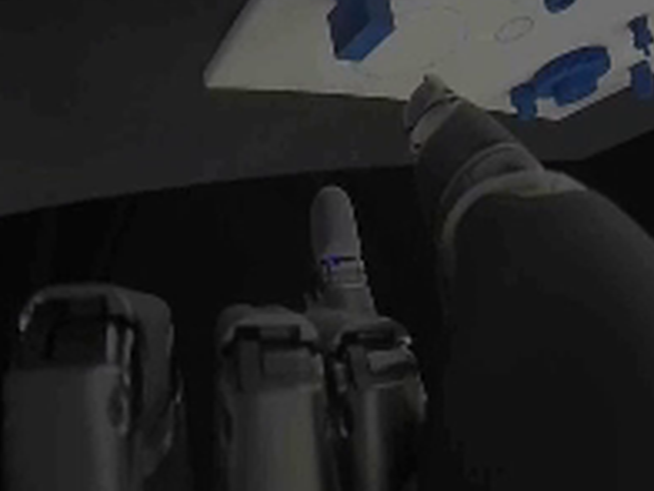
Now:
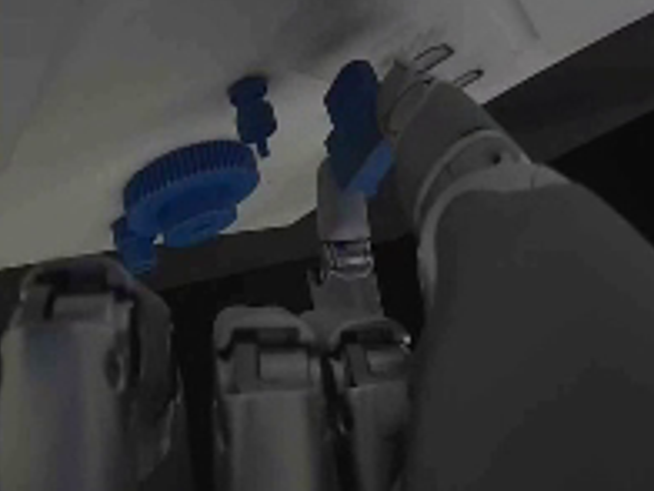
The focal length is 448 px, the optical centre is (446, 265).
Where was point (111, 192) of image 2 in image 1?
[538, 64]
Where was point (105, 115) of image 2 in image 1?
[588, 19]
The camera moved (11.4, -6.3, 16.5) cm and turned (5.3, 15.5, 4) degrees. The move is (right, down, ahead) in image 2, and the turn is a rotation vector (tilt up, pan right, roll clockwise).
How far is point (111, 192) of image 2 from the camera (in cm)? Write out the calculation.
Same point in image 1: (538, 64)
Lens distortion: too large to triangulate
Depth ≈ 15.5 cm
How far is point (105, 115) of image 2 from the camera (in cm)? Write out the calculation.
Same point in image 1: (588, 19)
Lens distortion: too large to triangulate
Depth ≈ 11.2 cm
